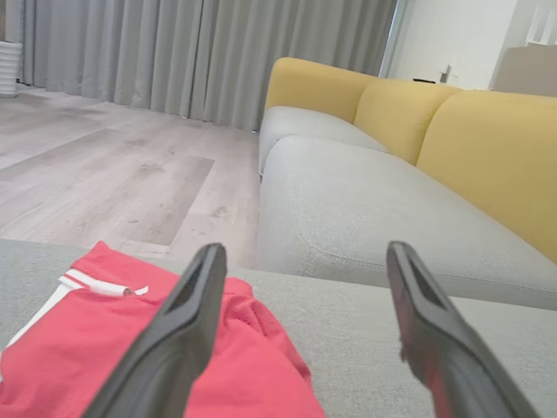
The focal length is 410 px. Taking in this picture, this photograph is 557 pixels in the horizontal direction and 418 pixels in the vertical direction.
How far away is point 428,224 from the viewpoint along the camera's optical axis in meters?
0.769

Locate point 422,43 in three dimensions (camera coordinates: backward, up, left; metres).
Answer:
(-2.682, 1.099, -0.954)

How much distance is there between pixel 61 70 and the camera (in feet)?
11.351

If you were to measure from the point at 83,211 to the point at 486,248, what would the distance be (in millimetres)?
1223

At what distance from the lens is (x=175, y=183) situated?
6.077 ft

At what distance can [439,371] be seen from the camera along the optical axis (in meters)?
0.075

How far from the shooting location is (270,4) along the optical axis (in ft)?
11.086

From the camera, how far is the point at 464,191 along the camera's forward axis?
1257mm

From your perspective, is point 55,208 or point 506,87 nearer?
point 55,208

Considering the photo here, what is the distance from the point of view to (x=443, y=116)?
1.532 meters

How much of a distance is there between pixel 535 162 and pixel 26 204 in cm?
149.5

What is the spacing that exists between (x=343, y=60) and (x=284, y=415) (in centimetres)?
363.9

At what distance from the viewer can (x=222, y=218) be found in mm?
1569

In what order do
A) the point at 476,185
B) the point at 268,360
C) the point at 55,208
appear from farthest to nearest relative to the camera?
1. the point at 55,208
2. the point at 476,185
3. the point at 268,360

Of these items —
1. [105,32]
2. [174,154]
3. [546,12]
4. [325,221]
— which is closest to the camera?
[325,221]

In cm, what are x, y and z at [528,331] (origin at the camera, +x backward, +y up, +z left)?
(-41.6, -13.1, -26.8)

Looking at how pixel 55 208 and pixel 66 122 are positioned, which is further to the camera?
pixel 66 122

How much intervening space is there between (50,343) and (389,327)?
269 mm

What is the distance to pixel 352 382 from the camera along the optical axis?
28.7cm

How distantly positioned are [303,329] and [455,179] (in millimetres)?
1154

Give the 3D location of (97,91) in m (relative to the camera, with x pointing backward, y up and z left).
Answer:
(-3.525, 0.977, 1.504)

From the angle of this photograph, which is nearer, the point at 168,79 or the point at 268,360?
the point at 268,360

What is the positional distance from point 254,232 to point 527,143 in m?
0.906
